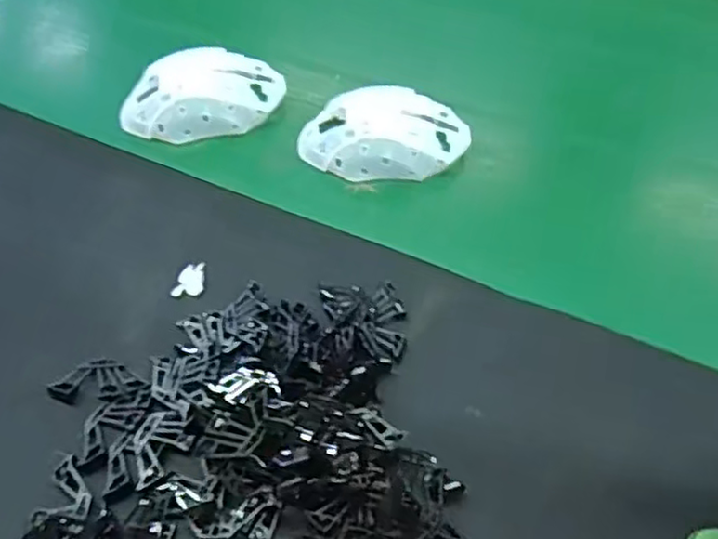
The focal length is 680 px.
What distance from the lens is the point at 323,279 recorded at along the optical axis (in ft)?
1.336

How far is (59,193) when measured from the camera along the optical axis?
1.501 feet

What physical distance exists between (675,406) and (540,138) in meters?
0.639

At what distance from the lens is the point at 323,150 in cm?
47.1

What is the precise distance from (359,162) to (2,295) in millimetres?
238

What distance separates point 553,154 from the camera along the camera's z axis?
941mm

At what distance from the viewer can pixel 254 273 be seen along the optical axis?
411 millimetres

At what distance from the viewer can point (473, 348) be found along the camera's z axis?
0.385 meters

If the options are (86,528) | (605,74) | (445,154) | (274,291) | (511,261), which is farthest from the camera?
(511,261)

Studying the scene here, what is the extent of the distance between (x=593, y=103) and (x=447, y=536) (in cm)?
69.3

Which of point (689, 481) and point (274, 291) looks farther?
point (274, 291)

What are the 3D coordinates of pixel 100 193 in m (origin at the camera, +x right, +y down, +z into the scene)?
(-0.170, -0.050, 0.452)

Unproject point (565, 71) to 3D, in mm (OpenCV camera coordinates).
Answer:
(271, -260, 888)

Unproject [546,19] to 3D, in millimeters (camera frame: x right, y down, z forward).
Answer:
(242, -321, 872)

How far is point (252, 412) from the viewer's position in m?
0.352

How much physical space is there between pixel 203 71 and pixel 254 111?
43 mm

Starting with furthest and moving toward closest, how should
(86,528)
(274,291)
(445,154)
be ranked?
1. (445,154)
2. (274,291)
3. (86,528)

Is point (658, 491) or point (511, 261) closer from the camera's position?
point (658, 491)

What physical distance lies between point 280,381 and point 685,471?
0.217 m

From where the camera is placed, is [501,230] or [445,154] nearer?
[445,154]

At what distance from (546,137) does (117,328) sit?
0.704 m

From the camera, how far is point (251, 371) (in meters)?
0.371

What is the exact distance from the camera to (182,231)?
429mm
